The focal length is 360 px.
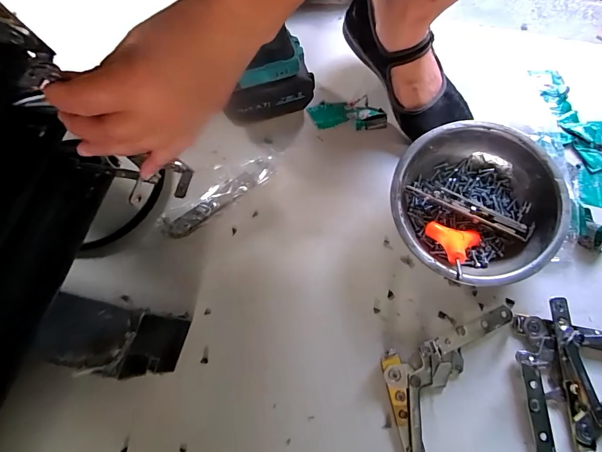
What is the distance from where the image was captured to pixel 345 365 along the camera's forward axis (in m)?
0.39

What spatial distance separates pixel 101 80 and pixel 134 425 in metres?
0.34

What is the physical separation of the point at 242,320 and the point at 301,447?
13.8cm

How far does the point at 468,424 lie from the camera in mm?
354

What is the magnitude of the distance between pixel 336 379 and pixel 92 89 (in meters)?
0.33

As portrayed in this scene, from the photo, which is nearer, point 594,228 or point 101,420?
point 594,228

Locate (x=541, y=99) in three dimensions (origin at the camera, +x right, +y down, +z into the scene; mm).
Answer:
(338, -177, 459)

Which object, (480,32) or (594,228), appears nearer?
(594,228)

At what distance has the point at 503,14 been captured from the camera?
1.705 ft

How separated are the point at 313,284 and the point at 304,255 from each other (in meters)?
0.04

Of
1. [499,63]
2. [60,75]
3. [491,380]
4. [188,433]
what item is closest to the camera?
[60,75]

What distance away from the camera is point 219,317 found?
0.43 meters

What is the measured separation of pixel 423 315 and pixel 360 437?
0.444ft

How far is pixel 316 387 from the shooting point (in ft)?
1.28

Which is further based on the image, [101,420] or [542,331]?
[101,420]

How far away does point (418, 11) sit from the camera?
1.157 feet

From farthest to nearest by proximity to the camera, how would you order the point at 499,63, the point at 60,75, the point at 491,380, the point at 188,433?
the point at 499,63
the point at 188,433
the point at 491,380
the point at 60,75

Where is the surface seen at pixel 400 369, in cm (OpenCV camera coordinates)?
(10.4, 14.6, 37.4)

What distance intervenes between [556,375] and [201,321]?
0.38 m

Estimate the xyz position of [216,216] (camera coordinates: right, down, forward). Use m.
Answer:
(-0.099, -0.013, 0.460)

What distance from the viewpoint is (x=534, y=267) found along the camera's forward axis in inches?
13.15

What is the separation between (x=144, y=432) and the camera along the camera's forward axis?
1.326 ft

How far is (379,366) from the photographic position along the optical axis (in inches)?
15.23
